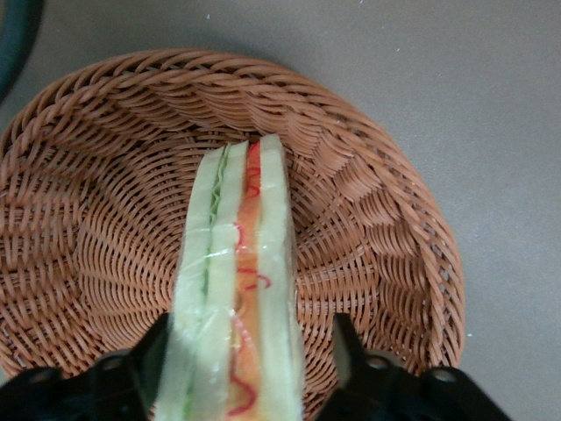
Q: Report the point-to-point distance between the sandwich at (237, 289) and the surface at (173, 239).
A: It's about 107 mm.
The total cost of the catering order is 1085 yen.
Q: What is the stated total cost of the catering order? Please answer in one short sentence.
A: The total cost of the catering order is 1085 yen.
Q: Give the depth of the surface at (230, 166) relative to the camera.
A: 181 mm from the camera.
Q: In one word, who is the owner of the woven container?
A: Unknown
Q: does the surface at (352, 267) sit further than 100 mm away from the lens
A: yes
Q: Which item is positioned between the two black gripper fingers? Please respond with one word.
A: Sandwich
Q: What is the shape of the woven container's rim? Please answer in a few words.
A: Round, approximately circular
